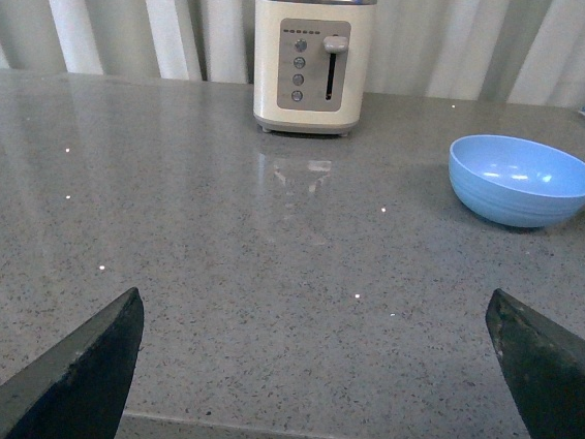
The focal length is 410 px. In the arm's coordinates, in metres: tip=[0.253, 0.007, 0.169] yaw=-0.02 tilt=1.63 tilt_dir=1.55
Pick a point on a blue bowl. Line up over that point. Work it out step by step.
Blue bowl: pixel (549, 179)
Going straight down, the gripper lands: below the image
Offset right in the image ≈ 0.289 m
Offset up in the image ≈ 0.325 m
Image right, in the arm's axes = (cos(yaw), sin(yaw)) = (cos(-0.02), sin(-0.02)) = (1.000, -0.020)
Image up, in the arm's axes = (-sin(yaw), cos(yaw)) = (0.020, 1.000)
Move = offset right × image right + offset up × image up = 0.289 × (1.000, -0.020) + 0.325 × (0.020, 1.000) = (0.295, 0.319) m
Goal = tip + move = (0.253, 0.007) + (0.295, 0.319) = (0.548, 0.326) m
Distance to move = √(0.295² + 0.319²) = 0.434 m
Lined up already (within 0.02 m)? 0.434 ≥ 0.02, so no
